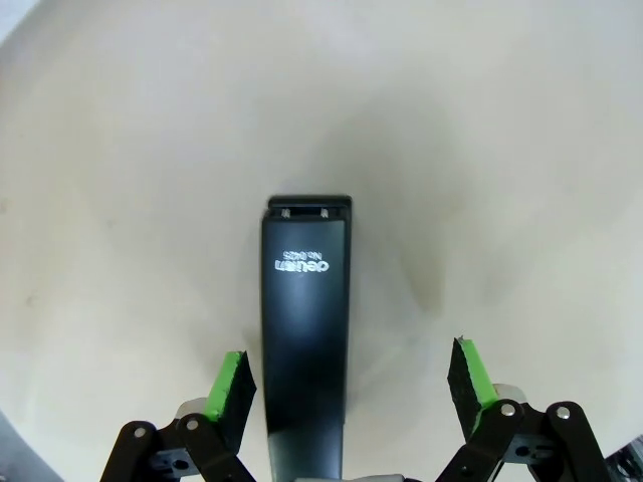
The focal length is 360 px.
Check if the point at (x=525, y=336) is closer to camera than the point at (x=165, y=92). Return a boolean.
false
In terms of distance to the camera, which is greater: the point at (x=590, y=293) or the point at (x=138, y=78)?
point at (x=590, y=293)
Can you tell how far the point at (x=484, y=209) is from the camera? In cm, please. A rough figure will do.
14
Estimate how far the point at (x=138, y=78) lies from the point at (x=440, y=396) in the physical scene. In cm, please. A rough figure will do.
21
